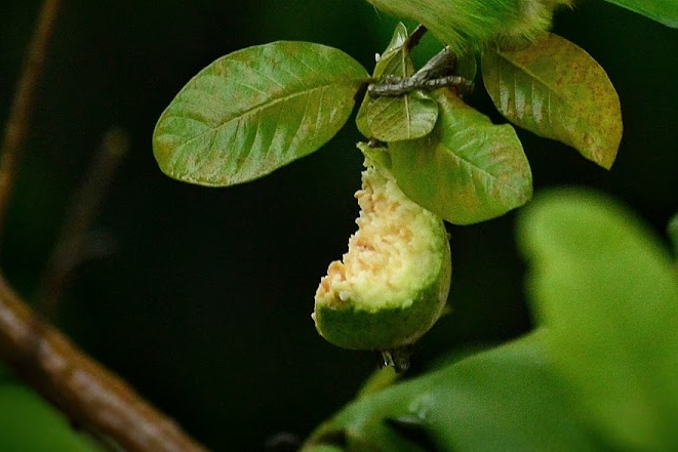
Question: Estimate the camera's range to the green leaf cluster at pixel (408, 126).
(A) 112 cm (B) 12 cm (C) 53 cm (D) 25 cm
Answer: (C)

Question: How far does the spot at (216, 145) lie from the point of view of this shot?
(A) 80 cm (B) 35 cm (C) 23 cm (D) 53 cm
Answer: (D)

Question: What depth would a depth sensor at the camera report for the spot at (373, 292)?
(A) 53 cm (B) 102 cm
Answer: (A)

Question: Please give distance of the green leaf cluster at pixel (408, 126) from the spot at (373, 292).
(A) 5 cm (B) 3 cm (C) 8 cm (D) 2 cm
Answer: (A)

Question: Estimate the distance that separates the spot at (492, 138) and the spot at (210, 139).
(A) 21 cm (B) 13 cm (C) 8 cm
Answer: (C)

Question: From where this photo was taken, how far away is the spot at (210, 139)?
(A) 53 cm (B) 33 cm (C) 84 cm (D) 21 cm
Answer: (A)

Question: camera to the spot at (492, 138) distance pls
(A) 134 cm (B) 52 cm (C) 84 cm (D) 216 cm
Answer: (B)

